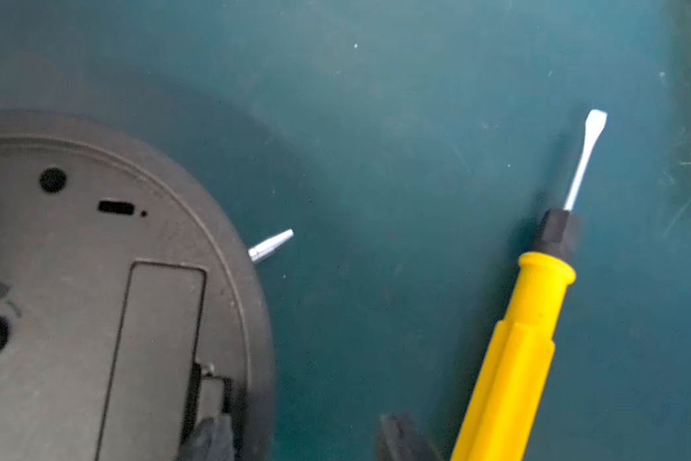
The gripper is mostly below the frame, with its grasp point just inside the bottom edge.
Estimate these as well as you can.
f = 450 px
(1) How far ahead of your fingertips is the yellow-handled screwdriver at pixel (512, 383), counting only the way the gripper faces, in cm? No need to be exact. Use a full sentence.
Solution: Along the gripper's pointing direction, the yellow-handled screwdriver at pixel (512, 383) lies ahead of the fingertips by 5 centimetres.
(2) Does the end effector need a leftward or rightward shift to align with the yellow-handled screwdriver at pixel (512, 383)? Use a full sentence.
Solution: The side of the gripper that the yellow-handled screwdriver at pixel (512, 383) is on is the right.
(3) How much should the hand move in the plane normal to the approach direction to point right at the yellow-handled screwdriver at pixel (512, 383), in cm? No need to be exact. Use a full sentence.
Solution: To line the gripper up with the yellow-handled screwdriver at pixel (512, 383) in its own frame, it should move 7 centimetres right and 3 centimetres down.
